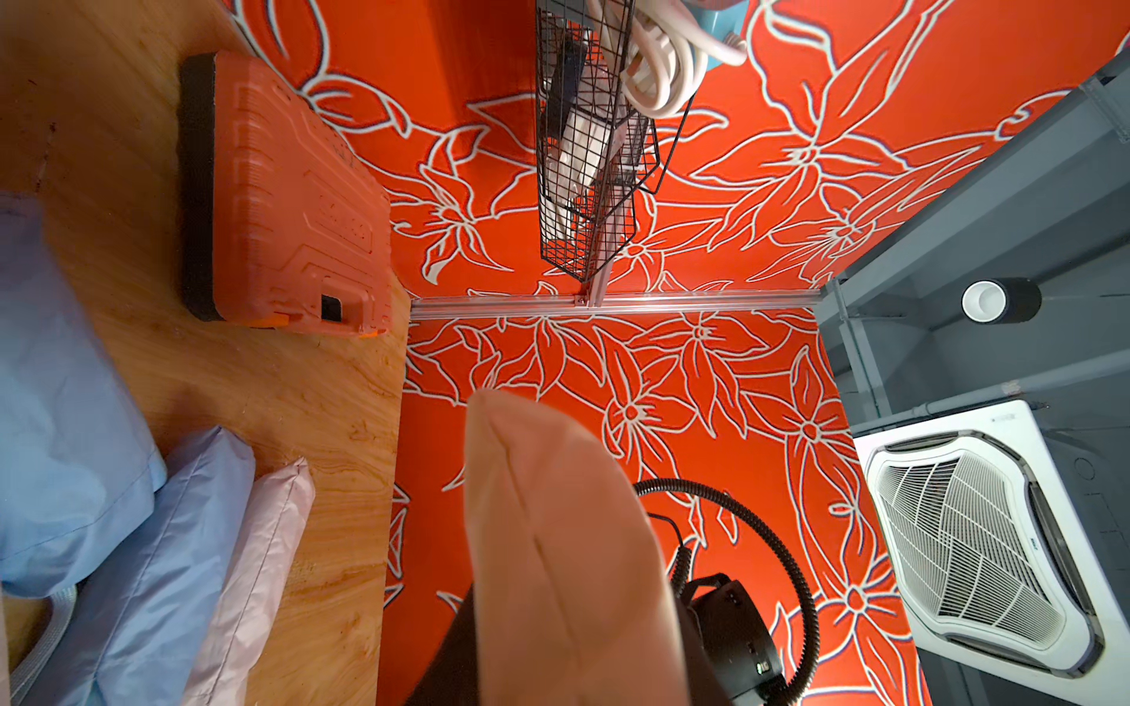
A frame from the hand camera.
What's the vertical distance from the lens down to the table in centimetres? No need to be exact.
around 26 cm
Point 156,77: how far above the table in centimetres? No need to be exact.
around 0 cm
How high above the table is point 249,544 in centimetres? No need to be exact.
around 4 cm
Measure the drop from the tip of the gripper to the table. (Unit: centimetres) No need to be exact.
around 26 cm
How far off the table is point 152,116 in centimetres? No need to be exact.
around 0 cm
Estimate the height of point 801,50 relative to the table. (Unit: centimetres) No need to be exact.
around 56 cm
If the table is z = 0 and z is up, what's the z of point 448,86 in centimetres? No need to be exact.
around 17 cm
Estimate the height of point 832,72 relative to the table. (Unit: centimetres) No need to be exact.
around 61 cm
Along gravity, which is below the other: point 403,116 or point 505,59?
point 403,116
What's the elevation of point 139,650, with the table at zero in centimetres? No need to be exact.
around 4 cm
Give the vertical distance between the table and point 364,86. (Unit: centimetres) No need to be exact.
around 7 cm
